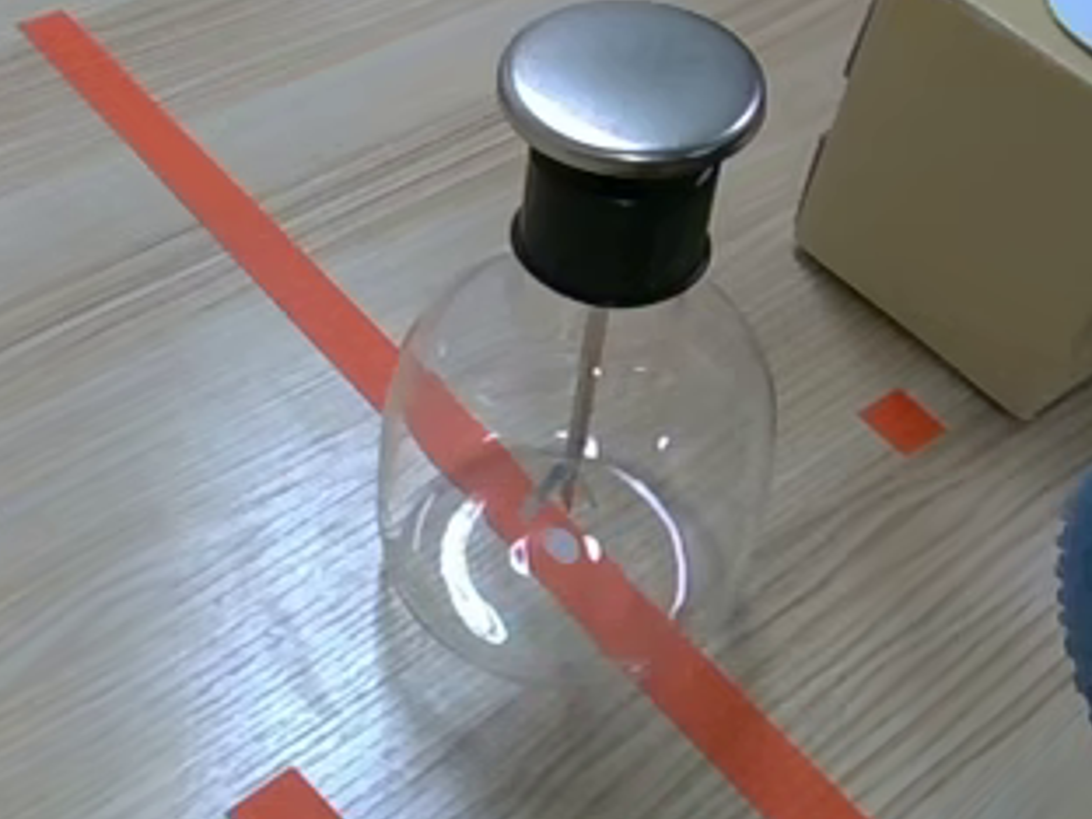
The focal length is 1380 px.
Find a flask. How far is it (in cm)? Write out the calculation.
Pixel: (582, 386)
Endpoints: (410, 329), (759, 354)
Size in the image = √((759 − 410)² + (354 − 329)²) = 350 px
True size ≈ 7.9 cm
Distance from the camera = focal length × true size / size in the image = 1380 × 7.9 / 350 = 31.1 cm
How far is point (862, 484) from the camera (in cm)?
39.2
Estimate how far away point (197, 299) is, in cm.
42.9
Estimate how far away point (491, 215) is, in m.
0.46
